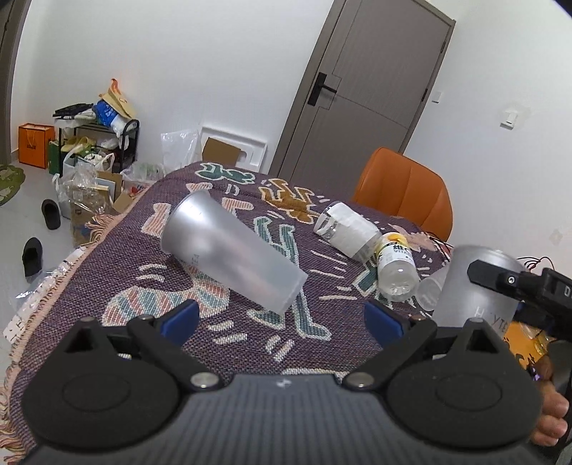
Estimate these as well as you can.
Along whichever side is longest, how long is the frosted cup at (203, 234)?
15.2 centimeters.

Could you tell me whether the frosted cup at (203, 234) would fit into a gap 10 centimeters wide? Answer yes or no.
Yes.

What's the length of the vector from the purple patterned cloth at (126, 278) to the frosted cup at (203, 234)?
9.9 centimeters.

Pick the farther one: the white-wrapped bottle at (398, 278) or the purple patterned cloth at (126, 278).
The white-wrapped bottle.

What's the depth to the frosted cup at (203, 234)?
26.0 centimeters.

